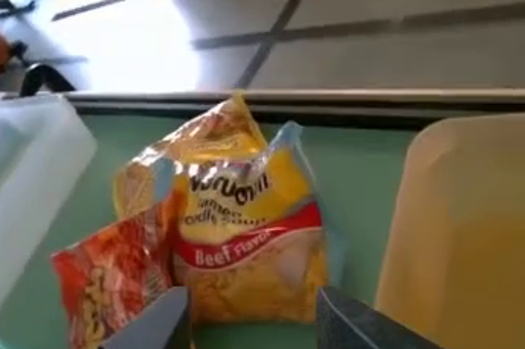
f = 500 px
Treating the picture as a map oriented with north at the top, which is further south: the red-orange packet @ x=113, y=268 or the yellow packet @ x=222, y=134?
Answer: the red-orange packet
In pixel coordinates with the origin at the top-left and y increasing downward, which has the smaller y value: the red-orange packet @ x=113, y=268 or the yellow packet @ x=222, y=134?
Answer: the yellow packet
Scanning the picture left to right like English text, which would you reach first, the red-orange packet @ x=113, y=268 or the yellow packet @ x=222, y=134?
Answer: the red-orange packet
If I put my fingers on the left side of the red-orange packet @ x=113, y=268, from the camera's view, are they between the red-orange packet @ x=113, y=268 and the yellow packet @ x=222, y=134?
Answer: no
